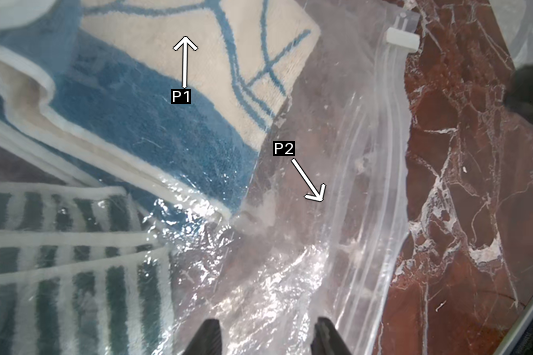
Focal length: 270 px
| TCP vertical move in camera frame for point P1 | Up. |
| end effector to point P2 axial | 13.8 cm. |
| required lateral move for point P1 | Left. |
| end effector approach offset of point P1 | 11.8 cm. |
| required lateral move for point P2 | Right. |
